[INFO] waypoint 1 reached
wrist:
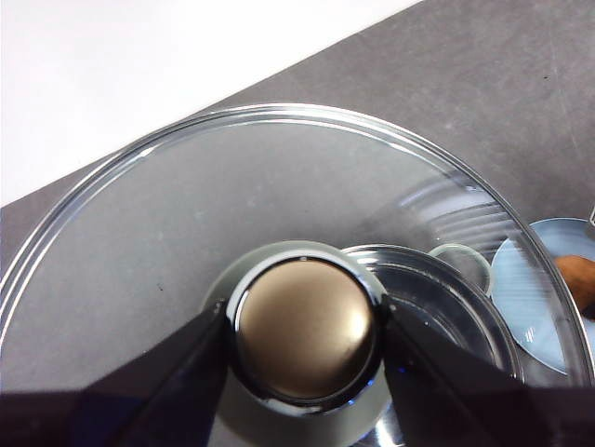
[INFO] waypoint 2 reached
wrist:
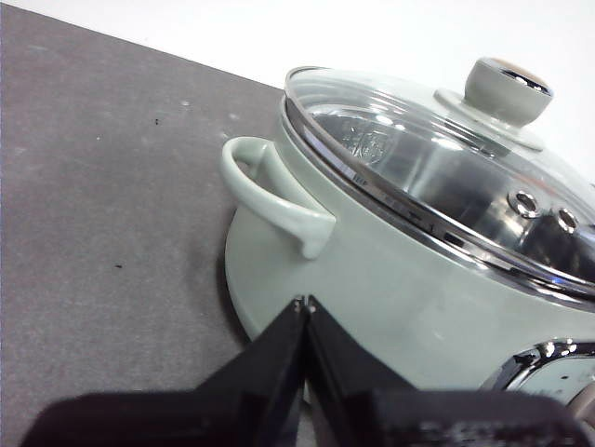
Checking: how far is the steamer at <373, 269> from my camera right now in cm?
Maybe 17.8 centimeters.
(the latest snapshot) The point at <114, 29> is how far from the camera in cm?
It's 67.2 centimeters away.
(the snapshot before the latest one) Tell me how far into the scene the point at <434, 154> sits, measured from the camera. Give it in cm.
It's 18.3 centimeters away.
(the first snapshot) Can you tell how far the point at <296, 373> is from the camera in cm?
Depth: 10.6 centimeters.
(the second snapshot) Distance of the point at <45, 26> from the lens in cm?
Roughly 58.9 centimeters from the viewpoint.
